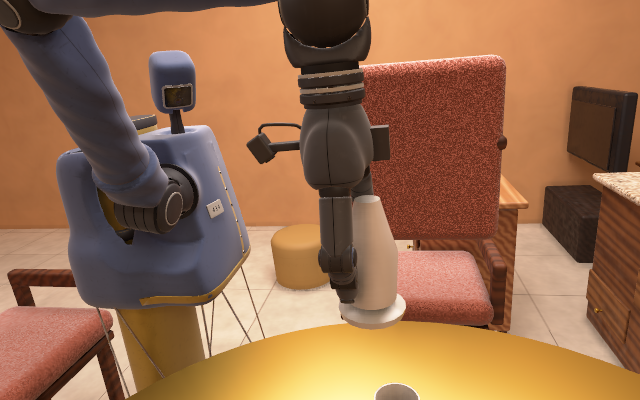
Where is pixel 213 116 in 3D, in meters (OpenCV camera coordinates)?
(-0.977, -0.766, 3.807)

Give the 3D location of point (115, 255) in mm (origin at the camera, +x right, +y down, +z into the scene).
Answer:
(-559, 152, 1134)

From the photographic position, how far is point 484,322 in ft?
5.120

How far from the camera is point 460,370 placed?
0.909 m

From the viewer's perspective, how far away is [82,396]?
2.013 metres

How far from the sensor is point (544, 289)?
2.593 m

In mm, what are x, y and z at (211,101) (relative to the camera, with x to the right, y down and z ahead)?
(-985, -894, 3766)

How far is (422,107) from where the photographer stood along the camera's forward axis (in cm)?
133.1

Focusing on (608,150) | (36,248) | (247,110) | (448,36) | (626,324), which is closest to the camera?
(626,324)

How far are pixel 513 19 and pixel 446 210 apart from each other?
246.3 centimetres

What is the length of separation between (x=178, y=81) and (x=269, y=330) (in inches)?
67.36

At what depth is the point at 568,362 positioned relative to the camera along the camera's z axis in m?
0.906

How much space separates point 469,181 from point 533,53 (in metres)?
2.408

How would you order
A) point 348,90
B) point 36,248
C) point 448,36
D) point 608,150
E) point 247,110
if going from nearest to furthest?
point 348,90 → point 608,150 → point 448,36 → point 247,110 → point 36,248

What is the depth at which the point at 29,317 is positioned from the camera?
1.710 meters

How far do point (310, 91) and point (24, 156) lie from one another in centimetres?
499.5

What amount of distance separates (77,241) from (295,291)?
1814mm

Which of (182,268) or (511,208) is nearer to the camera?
(182,268)

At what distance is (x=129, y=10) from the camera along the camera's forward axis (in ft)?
1.611

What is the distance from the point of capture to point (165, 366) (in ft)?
4.425

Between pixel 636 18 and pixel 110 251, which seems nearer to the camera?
pixel 110 251

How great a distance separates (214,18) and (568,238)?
129.87 inches

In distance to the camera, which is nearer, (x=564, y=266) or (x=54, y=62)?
(x=54, y=62)
